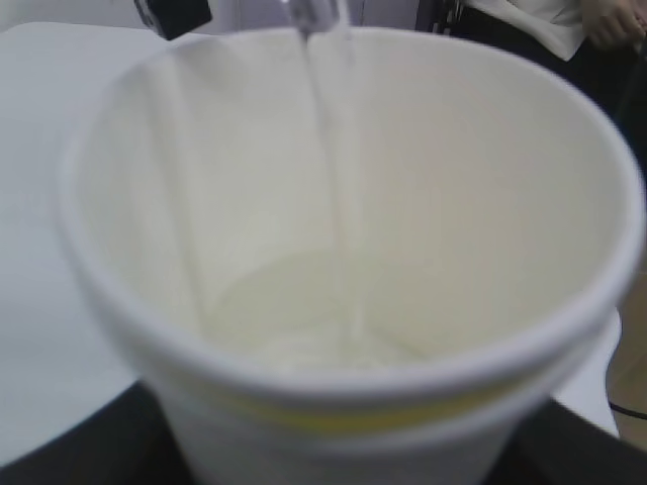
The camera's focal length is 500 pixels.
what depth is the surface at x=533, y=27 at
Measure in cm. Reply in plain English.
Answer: Estimated at 94.1 centimetres.
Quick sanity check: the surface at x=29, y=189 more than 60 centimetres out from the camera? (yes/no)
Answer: no
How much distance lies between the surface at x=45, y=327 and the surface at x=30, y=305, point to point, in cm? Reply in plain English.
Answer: Around 2.1 centimetres.
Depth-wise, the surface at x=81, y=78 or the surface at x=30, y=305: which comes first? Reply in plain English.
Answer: That would be the surface at x=30, y=305.
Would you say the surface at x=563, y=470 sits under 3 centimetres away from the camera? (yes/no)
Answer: no
